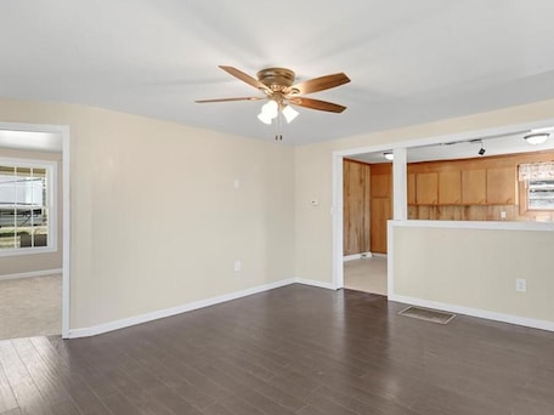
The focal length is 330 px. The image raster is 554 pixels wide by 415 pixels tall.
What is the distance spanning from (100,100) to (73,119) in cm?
40

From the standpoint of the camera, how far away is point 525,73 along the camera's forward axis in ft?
8.34

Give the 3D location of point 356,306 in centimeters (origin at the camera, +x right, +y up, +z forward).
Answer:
(103, -128, 412)

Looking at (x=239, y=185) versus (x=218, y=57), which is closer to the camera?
(x=218, y=57)

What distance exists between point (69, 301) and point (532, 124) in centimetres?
499

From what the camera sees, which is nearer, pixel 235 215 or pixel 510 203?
pixel 235 215

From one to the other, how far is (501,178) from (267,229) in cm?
484

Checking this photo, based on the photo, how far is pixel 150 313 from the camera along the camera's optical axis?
377cm

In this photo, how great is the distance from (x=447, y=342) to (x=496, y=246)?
1.32 m

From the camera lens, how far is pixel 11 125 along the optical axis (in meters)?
3.27

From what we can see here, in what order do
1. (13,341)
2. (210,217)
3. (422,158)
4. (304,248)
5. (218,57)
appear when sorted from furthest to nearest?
(422,158) > (304,248) > (210,217) > (13,341) > (218,57)

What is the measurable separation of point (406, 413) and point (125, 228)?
10.3 feet

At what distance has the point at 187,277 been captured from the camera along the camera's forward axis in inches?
162

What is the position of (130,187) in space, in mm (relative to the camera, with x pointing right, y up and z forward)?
(-1593, 212, 3682)

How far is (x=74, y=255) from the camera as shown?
132 inches

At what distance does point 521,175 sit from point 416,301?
13.1 ft

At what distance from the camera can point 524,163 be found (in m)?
6.08

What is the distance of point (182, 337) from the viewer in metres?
3.24

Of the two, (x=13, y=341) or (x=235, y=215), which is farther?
(x=235, y=215)

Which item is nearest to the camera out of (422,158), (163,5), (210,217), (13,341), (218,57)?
(163,5)

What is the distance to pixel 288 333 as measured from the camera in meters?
3.29

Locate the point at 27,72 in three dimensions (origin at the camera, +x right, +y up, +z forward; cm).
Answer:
(-191, 104, 265)

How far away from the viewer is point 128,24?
1963mm
